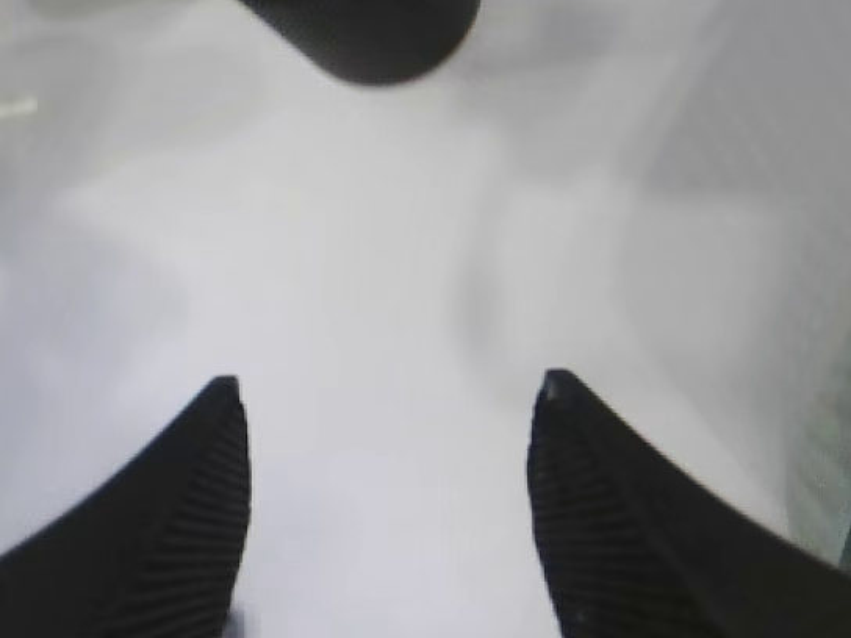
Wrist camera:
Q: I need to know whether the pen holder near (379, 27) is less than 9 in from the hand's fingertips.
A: Yes
